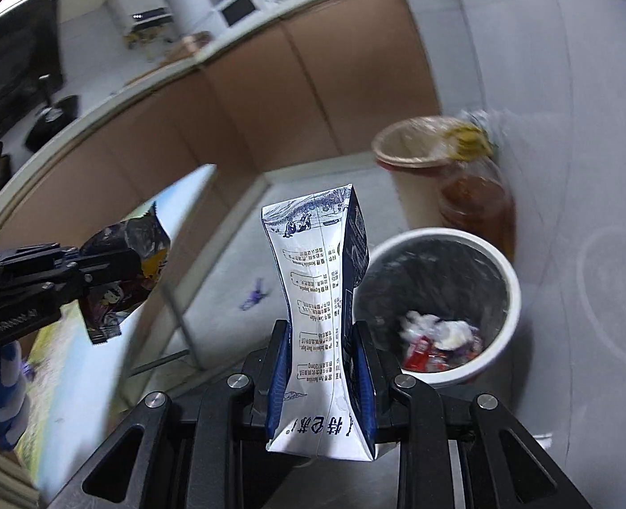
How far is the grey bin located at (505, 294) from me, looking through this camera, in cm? Estimated at 29.9 cm.
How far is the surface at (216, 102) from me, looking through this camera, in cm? Estimated at 107.0 cm.
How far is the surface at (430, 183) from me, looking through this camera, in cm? Estimated at 56.7 cm.
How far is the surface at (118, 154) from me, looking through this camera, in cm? Estimated at 71.1 cm.
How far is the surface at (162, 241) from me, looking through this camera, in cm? Estimated at 16.5 cm.
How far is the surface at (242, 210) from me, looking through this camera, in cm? Estimated at 124.7 cm.
